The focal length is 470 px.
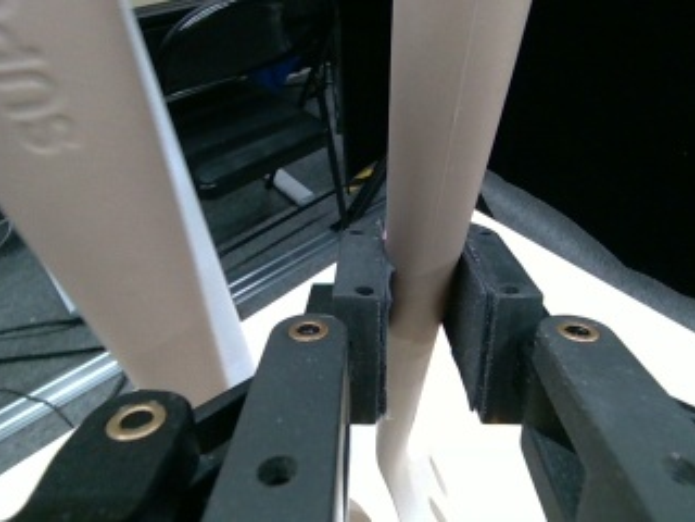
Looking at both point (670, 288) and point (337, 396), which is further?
point (670, 288)

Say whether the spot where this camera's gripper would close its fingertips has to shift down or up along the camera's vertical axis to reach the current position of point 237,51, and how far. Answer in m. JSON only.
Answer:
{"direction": "up", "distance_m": 0.446}

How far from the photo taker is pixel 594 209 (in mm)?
1379

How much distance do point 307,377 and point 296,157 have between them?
121.0 centimetres

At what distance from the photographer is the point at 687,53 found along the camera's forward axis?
0.970 metres

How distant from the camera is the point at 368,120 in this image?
4.849ft

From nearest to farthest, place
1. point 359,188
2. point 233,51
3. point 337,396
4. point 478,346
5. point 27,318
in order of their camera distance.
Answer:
point 337,396, point 478,346, point 233,51, point 27,318, point 359,188

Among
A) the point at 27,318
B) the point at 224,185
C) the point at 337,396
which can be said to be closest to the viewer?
the point at 337,396

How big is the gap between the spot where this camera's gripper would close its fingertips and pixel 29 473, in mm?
436

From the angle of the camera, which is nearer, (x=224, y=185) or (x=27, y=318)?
(x=224, y=185)

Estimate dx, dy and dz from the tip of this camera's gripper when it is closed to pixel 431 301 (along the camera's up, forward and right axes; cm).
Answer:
(-0.6, -1.1, -0.1)

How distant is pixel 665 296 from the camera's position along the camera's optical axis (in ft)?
4.301

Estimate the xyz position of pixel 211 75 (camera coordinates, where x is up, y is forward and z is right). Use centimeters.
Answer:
(38.8, 100.7, -28.1)

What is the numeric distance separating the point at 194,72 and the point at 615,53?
0.980 m

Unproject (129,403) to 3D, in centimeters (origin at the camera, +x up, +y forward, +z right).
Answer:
(-1.9, 6.4, -2.8)

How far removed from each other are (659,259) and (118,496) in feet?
5.038

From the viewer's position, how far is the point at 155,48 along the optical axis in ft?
2.902

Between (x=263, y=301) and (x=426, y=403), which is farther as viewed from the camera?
(x=263, y=301)

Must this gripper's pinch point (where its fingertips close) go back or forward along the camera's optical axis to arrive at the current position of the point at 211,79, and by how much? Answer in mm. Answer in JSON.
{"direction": "forward", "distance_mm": 904}

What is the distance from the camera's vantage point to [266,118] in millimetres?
1262

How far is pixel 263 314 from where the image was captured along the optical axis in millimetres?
513

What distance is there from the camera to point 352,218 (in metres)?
1.532

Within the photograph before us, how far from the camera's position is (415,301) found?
99 millimetres

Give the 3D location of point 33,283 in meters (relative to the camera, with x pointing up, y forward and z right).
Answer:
(-0.067, 1.456, -0.921)

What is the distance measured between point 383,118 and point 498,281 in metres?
1.503

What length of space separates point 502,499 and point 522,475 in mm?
27

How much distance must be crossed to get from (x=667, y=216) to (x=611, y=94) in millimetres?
360
